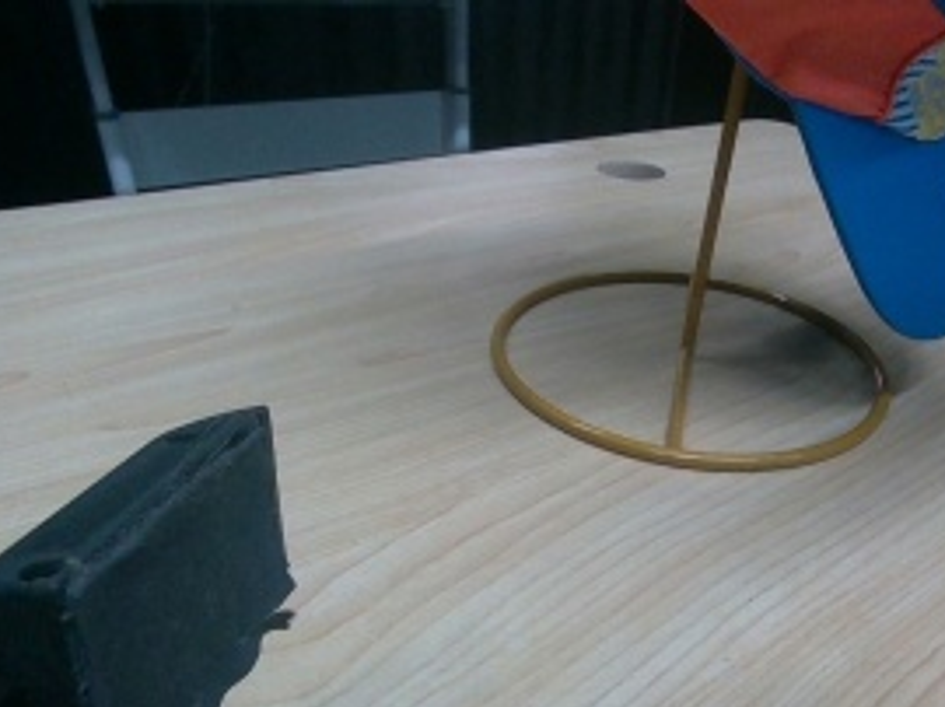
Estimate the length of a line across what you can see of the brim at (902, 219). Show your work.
True size ~ 7.6 cm
Edge pixels: (871, 124), (941, 334)
Size in pixels = sqrt((941 - 871)**2 + (334 - 124)**2) = 221 px
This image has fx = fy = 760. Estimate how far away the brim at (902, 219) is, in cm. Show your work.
Distance = focal length * true size / size in pixels = 760 * 7.6 / 221 = 26.1 cm
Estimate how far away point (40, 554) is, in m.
0.061
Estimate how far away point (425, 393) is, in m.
0.281
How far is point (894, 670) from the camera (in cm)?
18.5
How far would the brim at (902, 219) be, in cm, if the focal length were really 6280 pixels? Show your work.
Distance = focal length * true size / size in pixels = 6280 * 7.6 / 221 = 216.0 cm
